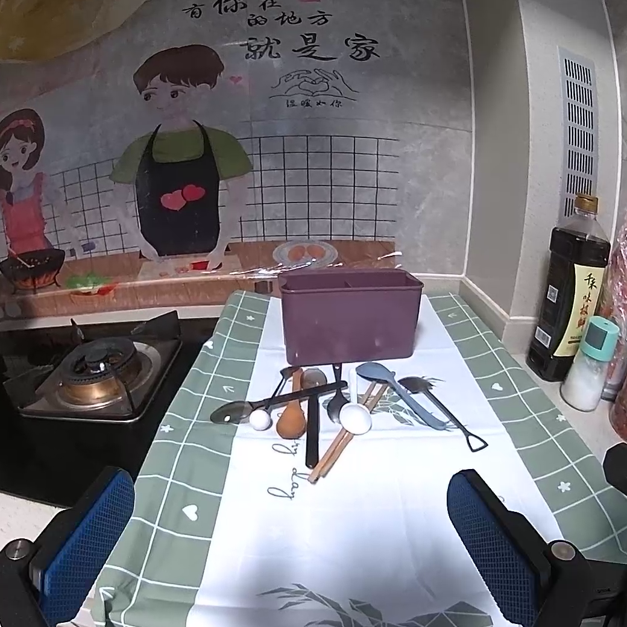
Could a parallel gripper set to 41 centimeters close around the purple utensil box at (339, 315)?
Yes.

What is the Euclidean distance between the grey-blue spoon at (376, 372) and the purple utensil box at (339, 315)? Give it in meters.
They're about 0.087 meters apart.

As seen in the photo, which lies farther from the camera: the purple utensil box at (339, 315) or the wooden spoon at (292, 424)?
I'd go with the purple utensil box.

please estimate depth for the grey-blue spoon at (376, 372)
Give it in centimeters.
Its depth is about 46.9 centimeters.

